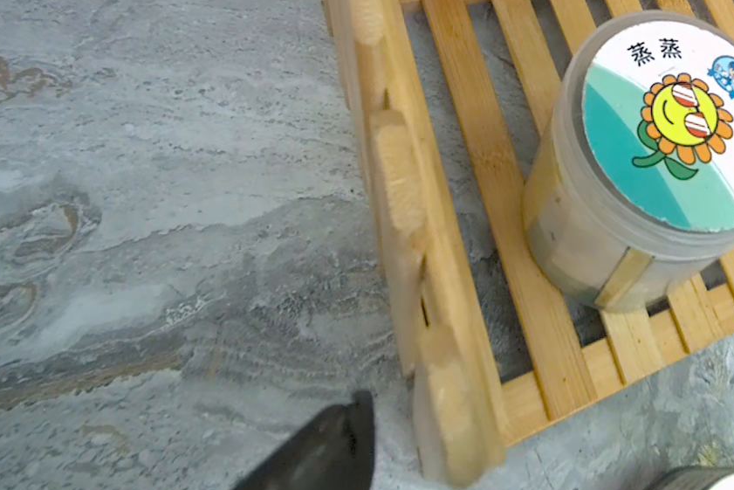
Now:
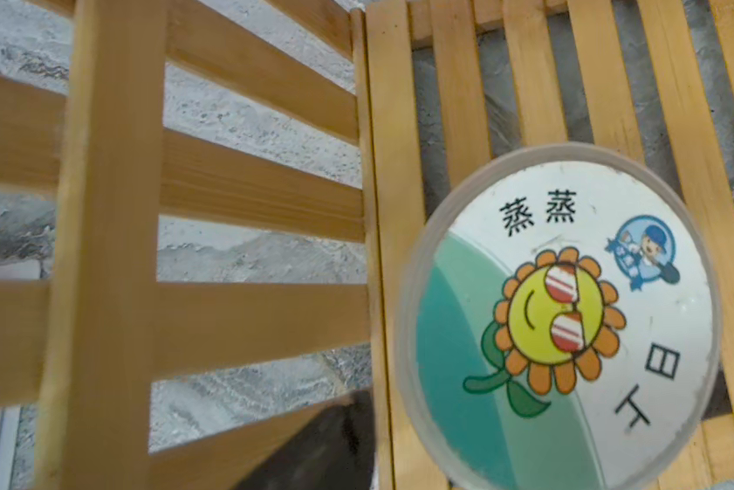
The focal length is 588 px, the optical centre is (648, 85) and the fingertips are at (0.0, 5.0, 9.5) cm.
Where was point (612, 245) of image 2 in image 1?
[711, 72]
